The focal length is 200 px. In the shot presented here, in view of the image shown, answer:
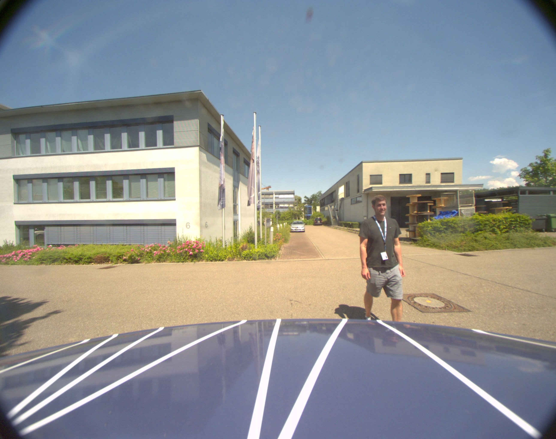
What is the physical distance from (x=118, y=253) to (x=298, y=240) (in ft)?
35.3

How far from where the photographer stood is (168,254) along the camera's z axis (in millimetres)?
8626

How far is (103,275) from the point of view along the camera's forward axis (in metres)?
7.10

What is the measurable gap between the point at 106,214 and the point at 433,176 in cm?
3439

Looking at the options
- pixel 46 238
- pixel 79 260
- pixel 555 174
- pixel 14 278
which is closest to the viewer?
pixel 14 278

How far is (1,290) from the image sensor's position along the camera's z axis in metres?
5.70

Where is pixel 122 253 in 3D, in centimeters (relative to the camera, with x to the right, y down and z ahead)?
(-708, 144, 882)

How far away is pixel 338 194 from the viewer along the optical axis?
1646 inches

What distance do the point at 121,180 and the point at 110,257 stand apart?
6.45m

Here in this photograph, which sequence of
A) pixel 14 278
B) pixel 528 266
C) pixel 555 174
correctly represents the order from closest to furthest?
pixel 528 266 < pixel 14 278 < pixel 555 174

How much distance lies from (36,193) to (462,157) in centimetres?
4266

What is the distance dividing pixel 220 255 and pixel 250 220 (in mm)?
14602

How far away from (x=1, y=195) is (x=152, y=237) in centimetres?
1198

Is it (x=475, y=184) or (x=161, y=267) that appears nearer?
(x=161, y=267)

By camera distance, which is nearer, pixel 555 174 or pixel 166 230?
pixel 166 230

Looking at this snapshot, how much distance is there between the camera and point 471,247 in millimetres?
8304

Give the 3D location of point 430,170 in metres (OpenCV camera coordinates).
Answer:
(19.90, -6.63, 25.59)

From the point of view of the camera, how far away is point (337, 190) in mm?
41979

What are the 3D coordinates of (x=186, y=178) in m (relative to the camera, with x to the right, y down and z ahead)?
(-5.63, -2.61, 11.88)

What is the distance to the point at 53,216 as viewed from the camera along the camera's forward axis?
13304mm

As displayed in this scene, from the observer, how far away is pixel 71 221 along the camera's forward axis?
13114 millimetres

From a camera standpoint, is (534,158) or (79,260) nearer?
(79,260)

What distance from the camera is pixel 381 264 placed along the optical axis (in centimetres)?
243
